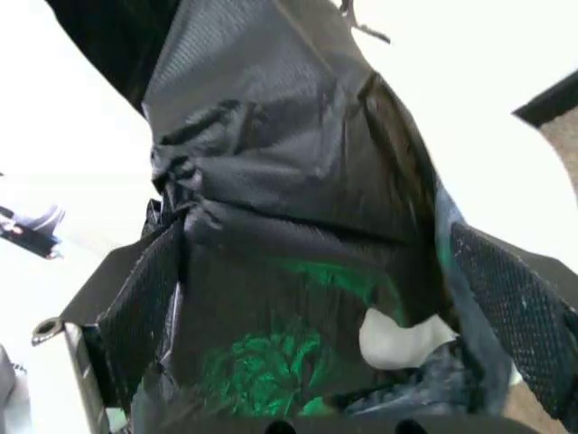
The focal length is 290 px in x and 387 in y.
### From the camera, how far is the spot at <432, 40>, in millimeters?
about 426 millimeters

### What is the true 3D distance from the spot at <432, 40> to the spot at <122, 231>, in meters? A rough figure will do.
about 0.73 meters

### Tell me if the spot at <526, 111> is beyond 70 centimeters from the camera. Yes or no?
no

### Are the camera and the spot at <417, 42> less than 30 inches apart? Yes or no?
yes

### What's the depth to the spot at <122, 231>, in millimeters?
about 727 millimeters

